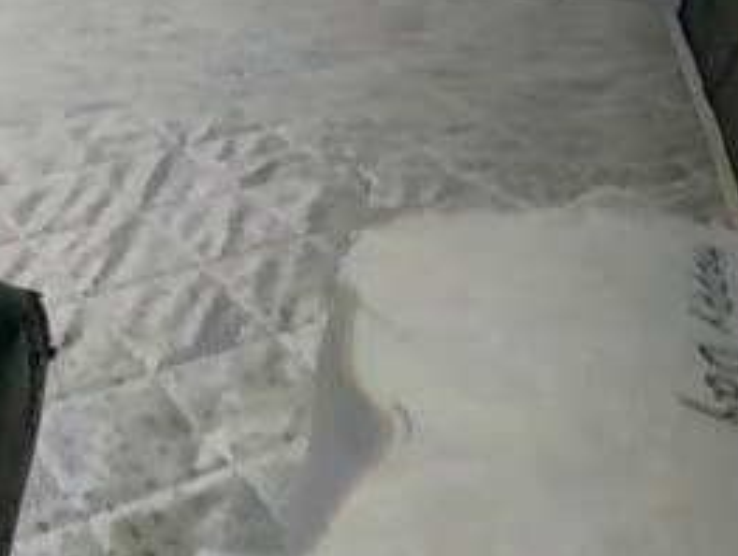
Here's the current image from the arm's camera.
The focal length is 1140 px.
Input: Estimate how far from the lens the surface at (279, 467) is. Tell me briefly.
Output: 69.0 cm, roughly.
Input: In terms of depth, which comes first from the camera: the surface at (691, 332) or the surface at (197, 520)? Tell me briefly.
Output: the surface at (691, 332)
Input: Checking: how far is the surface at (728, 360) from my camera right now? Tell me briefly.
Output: Approximately 51.4 cm.
